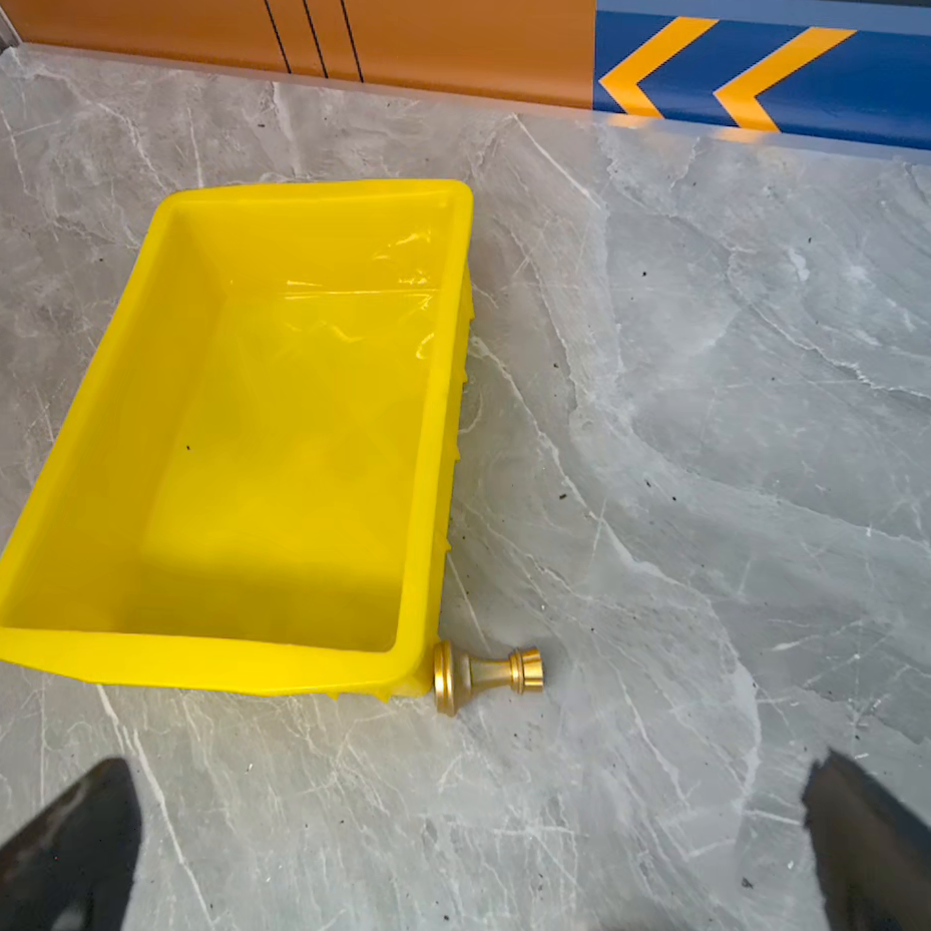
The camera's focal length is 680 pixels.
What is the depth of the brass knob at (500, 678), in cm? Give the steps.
Physical size ≈ 4.7 cm
Edge pixels: (434, 678), (543, 678)
Apparent size = 543 − 434 = 109 px
Distance from the camera = focal length × physical size ÷ apparent size = 680 × 4.7 ÷ 109 = 29.3 cm
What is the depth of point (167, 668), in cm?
24.5
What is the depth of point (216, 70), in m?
0.588
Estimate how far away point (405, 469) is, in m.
0.357
